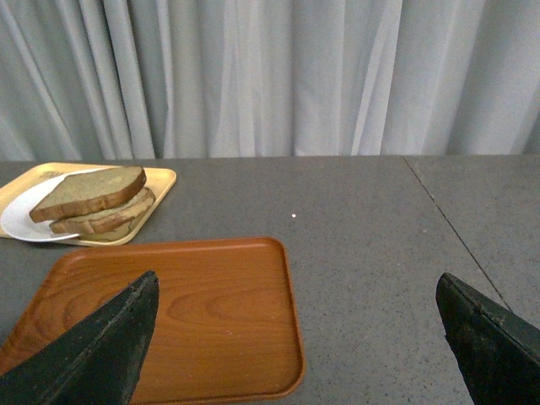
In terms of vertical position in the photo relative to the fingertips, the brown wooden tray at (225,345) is further down.
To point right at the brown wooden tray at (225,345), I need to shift 54 millimeters left and 227 millimeters down.
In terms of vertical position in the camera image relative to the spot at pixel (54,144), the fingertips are further down.
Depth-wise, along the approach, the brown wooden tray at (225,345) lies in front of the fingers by 151 millimeters.
